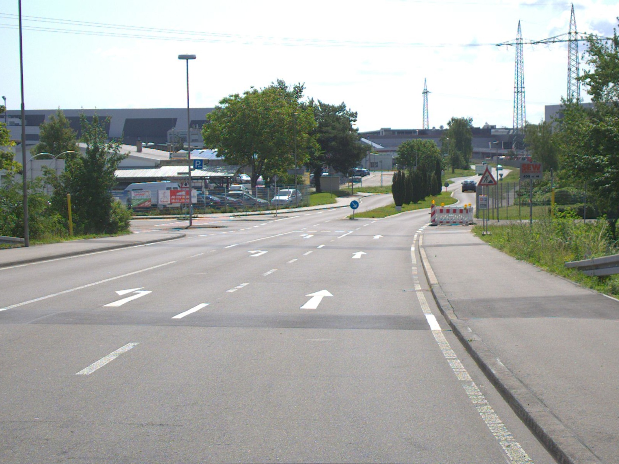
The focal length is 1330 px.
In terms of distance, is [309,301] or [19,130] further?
[19,130]

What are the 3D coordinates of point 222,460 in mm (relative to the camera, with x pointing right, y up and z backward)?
(-518, -1353, -7897)

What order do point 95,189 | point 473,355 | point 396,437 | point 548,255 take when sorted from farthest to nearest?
1. point 95,189
2. point 548,255
3. point 473,355
4. point 396,437

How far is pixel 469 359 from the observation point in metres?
13.2

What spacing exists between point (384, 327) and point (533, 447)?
8402 millimetres

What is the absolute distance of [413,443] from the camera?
334 inches

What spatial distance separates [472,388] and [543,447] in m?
2.67

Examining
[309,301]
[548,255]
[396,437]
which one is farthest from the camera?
[548,255]

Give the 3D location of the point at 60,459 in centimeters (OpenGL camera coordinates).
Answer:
(-149, -135, -792)

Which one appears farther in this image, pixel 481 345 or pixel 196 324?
pixel 196 324

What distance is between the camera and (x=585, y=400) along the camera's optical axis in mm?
9765

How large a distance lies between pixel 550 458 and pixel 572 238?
24197 millimetres

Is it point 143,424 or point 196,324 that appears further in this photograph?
point 196,324

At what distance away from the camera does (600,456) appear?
7.71 meters

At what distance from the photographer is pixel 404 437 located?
29.0 feet

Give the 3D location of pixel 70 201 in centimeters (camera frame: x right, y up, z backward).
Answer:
(-1010, 127, -5602)

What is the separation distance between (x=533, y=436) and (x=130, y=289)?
1547 centimetres

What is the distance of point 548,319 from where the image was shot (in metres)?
16.6

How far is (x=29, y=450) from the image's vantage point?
8163 millimetres

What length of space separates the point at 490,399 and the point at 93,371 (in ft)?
12.2

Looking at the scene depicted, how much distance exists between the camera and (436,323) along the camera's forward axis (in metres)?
17.4

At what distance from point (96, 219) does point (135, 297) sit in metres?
34.2

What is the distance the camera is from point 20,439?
28.1 ft
